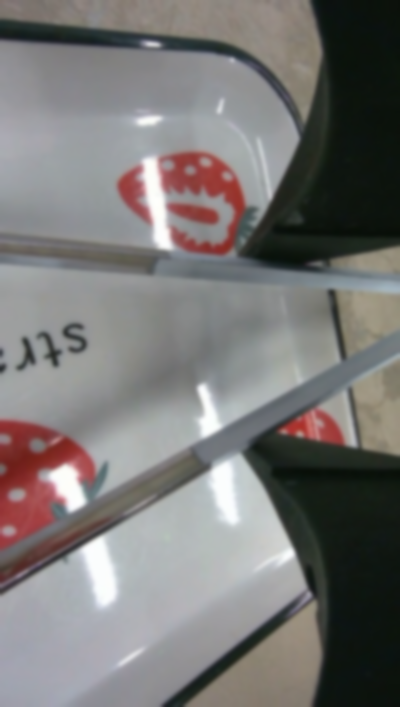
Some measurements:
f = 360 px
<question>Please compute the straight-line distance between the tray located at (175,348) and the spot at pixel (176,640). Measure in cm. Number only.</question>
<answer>13.5</answer>
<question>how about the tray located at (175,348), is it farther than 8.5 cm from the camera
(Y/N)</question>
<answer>Y.</answer>
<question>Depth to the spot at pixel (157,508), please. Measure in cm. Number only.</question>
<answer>15.8</answer>
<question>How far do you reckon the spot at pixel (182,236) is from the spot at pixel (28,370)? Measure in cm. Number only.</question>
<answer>8.4</answer>
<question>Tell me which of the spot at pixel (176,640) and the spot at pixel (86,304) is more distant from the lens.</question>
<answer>spot at pixel (176,640)</answer>
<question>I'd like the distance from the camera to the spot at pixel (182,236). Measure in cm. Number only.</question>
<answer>15.9</answer>
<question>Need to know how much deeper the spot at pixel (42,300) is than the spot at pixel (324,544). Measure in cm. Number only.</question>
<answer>7.2</answer>
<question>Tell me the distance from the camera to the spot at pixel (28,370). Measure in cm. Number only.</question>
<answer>13.3</answer>
